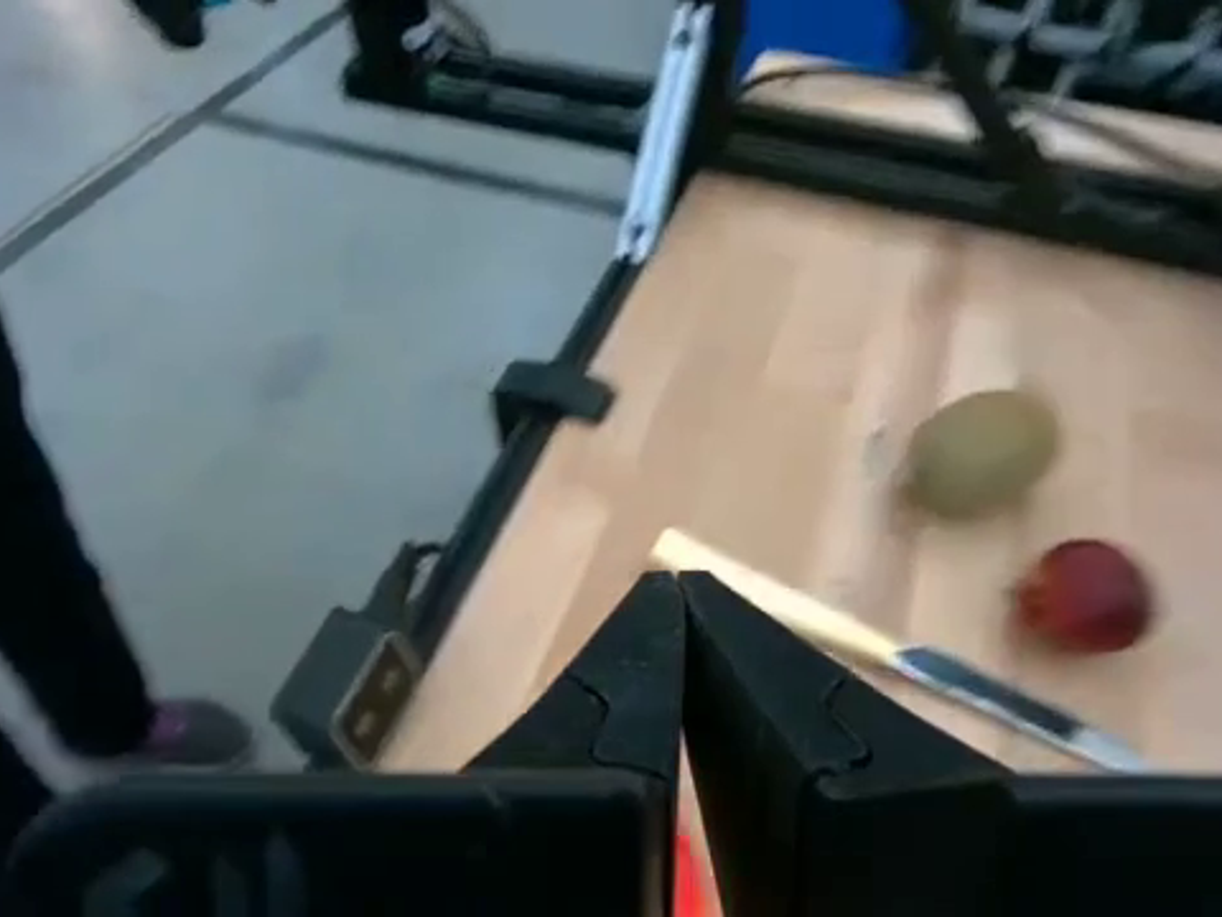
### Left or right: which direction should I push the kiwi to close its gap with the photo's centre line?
left

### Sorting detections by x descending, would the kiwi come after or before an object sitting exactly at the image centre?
before

